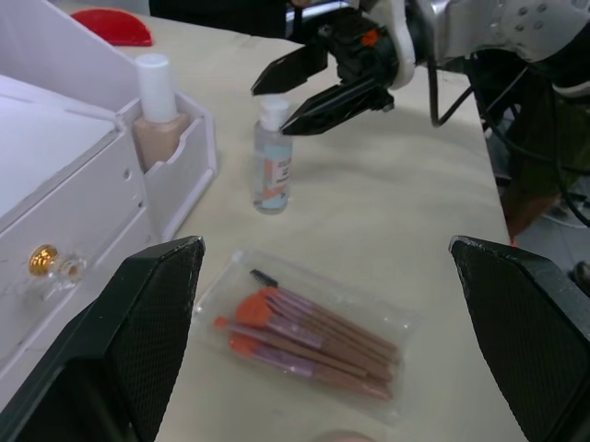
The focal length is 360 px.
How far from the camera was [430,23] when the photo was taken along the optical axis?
0.27 m

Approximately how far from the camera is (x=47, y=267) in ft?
0.54

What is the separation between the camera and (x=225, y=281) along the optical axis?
0.28 metres

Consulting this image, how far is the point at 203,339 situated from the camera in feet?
0.80

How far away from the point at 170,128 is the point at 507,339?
10.59 inches

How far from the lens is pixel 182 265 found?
0.09 meters

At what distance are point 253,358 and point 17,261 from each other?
144 millimetres

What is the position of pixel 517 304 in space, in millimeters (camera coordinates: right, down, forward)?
(45, 17, 72)

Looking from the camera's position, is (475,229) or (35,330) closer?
(35,330)

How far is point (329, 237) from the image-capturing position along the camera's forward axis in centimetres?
32.3

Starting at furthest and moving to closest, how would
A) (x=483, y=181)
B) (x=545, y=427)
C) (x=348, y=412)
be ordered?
(x=483, y=181) > (x=348, y=412) > (x=545, y=427)

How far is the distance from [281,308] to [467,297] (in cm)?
18.2

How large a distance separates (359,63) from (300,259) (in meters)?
0.16

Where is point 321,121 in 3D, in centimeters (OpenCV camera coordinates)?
(1.9, -7.2, 26.7)

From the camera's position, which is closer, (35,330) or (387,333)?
(35,330)

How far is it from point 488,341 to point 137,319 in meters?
0.08

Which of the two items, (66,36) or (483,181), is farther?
(483,181)

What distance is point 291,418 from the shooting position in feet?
0.69

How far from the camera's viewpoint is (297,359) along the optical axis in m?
0.23

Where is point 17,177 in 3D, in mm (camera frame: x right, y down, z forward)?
(-130, -19, 166)

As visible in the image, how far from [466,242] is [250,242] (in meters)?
0.24

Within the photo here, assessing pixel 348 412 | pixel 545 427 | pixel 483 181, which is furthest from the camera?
pixel 483 181

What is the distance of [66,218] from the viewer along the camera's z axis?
169 millimetres
